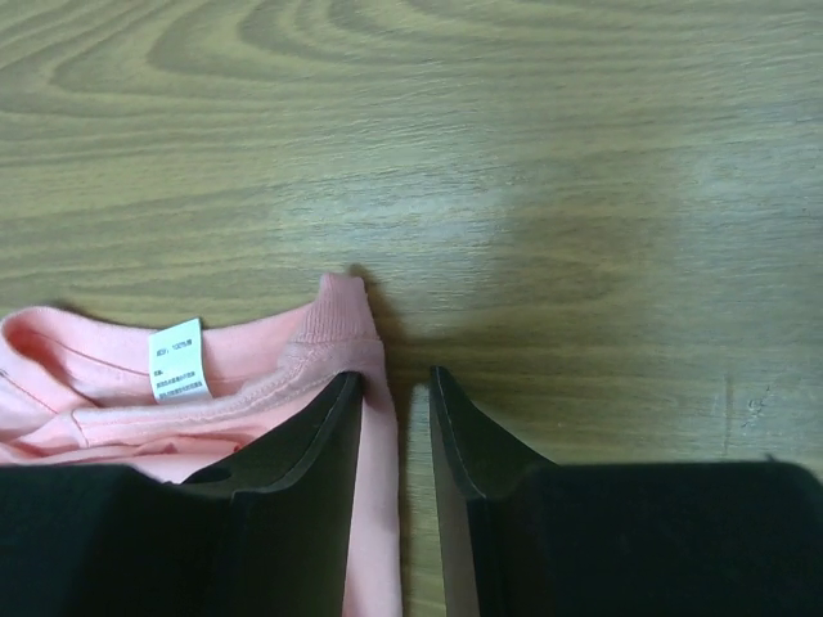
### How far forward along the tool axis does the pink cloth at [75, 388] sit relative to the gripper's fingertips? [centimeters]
Approximately 2.4 cm.

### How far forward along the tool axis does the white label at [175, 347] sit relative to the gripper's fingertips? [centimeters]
Approximately 2.5 cm.

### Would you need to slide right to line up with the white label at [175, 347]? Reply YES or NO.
NO.

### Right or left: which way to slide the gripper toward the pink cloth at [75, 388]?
Left.

